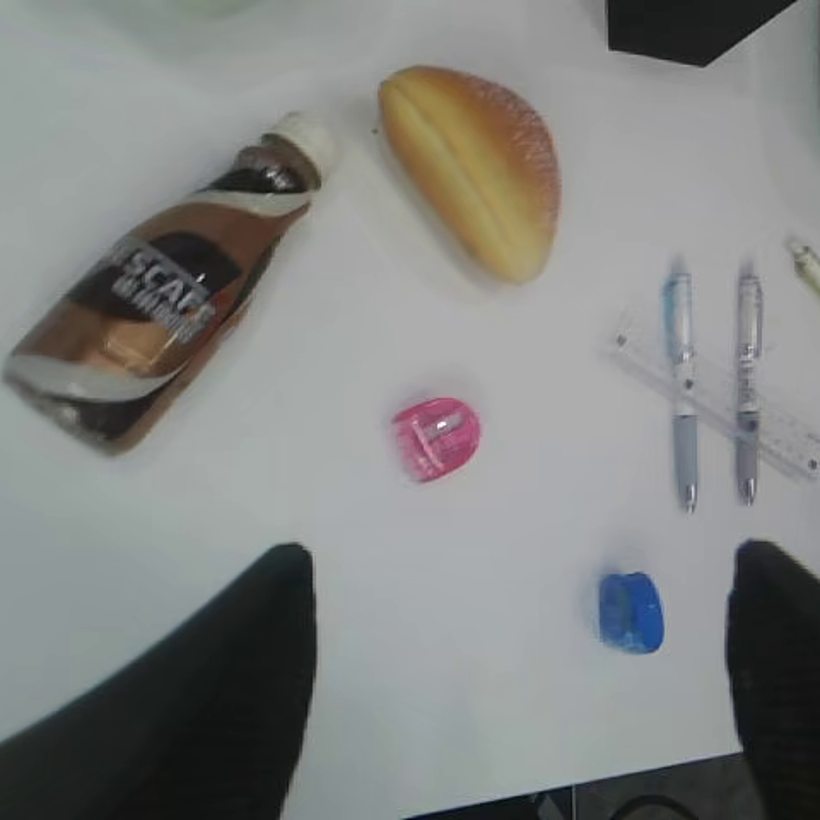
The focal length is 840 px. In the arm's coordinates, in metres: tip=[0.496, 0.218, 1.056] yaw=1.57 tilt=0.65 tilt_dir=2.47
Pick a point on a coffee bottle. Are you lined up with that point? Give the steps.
Coffee bottle: pixel (118, 349)
Spot straight below the gripper: (239, 521)
Offset right in the image ≈ -0.053 m
Offset up in the image ≈ 0.066 m
Image right, in the arm's axes = (cos(yaw), sin(yaw)) = (cos(1.57), sin(1.57)) = (0.001, 1.000)
Image up, in the arm's axes = (-sin(yaw), cos(yaw)) = (-1.000, 0.001)
Move = offset right · image right + offset up · image up = -0.053 · (0.001, 1.000) + 0.066 · (-1.000, 0.001) = (-0.066, -0.053) m
Target = tip + move = (0.496, 0.218) + (-0.066, -0.053) = (0.430, 0.165) m
Distance to move = √((-0.066)² + (-0.053)²) = 0.085 m
Lined up (within 0.02 m)? 0.085 ≥ 0.02, so no
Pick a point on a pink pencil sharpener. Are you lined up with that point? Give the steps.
Pink pencil sharpener: pixel (436, 431)
Spot straight below the gripper: (239, 521)
Offset right in the image ≈ 0.087 m
Offset up in the image ≈ 0.043 m
Image right, in the arm's axes = (cos(yaw), sin(yaw)) = (cos(1.57), sin(1.57)) = (0.001, 1.000)
Image up, in the arm's axes = (-sin(yaw), cos(yaw)) = (-1.000, 0.001)
Move = offset right · image right + offset up · image up = 0.087 · (0.001, 1.000) + 0.043 · (-1.000, 0.001) = (-0.043, 0.087) m
Target = tip + move = (0.496, 0.218) + (-0.043, 0.087) = (0.453, 0.305) m
Distance to move = √((-0.043)² + 0.087²) = 0.097 m
Lined up (within 0.02 m)? 0.097 ≥ 0.02, so no
